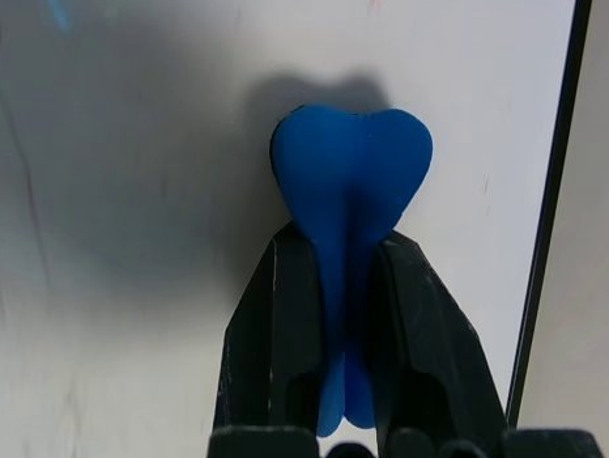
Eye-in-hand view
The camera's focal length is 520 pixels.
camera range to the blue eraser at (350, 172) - 0.107 m
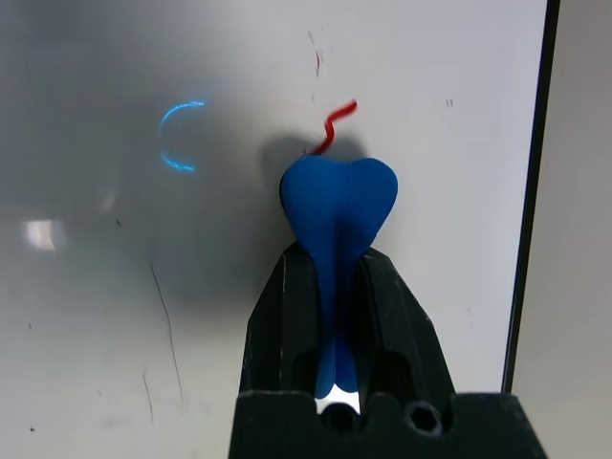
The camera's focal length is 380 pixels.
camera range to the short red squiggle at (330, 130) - 0.127 m
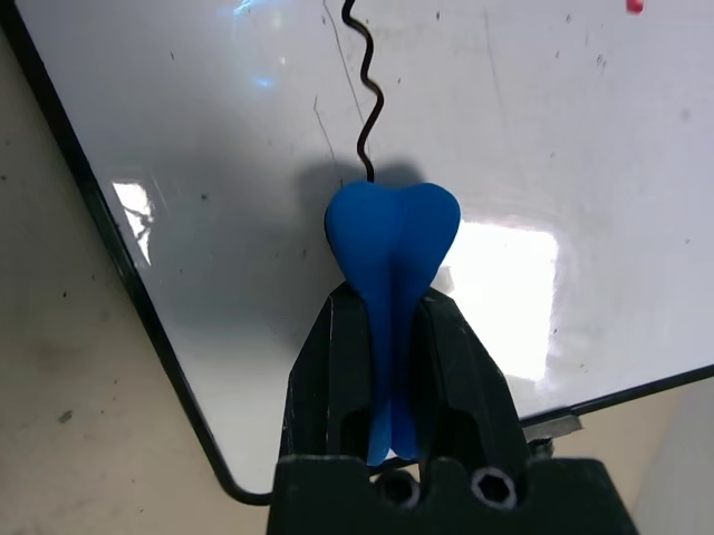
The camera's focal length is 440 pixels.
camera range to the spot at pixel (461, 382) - 0.084 m
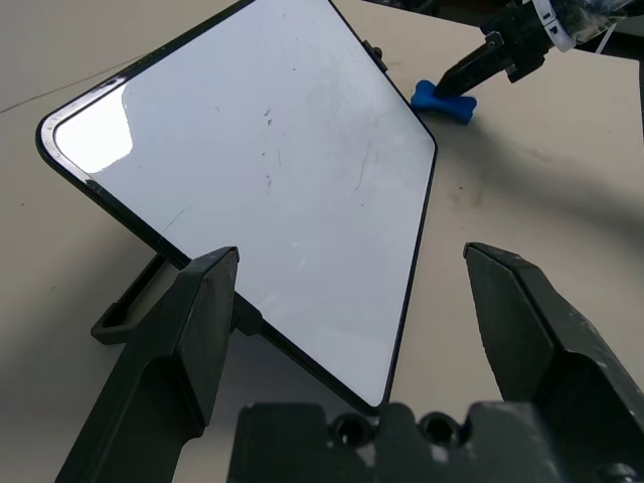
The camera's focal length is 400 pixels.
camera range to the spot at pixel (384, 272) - 0.262 m
